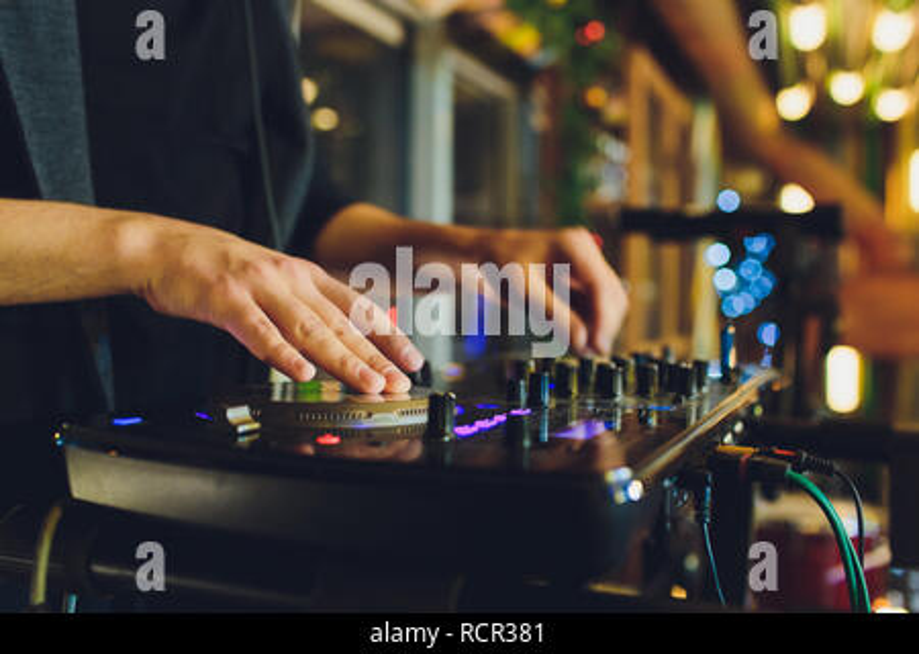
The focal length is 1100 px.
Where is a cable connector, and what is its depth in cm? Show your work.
Position in the image: (752, 464)
Endpoints: (715, 452), (787, 473)
Span in pixels = √((787 − 715)² + (473 − 452)²) = 75 px
Real span ≈ 6.5 cm
Depth = focal length × real span / span in pixels = 1100 × 6.5 / 75 = 95.3 cm
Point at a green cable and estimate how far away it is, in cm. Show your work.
Position in the image: (842, 544)
Endpoints: (793, 471), (871, 610)
Span in pixels = √((871 − 793)² + (610 − 471)²) = 159 px
Real span ≈ 13.2 cm
Depth = focal length × real span / span in pixels = 1100 × 13.2 / 159 = 91.3 cm
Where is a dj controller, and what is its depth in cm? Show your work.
Position in the image: (429, 458)
Endpoints: (74, 477), (754, 409)
Span in pixels = √((754 − 74)² + (477 − 409)²) = 683 px
Real span ≈ 50.6 cm
Depth = focal length × real span / span in pixels = 1100 × 50.6 / 683 = 81.5 cm
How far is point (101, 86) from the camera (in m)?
1.249
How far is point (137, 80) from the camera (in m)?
1.268
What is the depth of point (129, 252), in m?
0.954
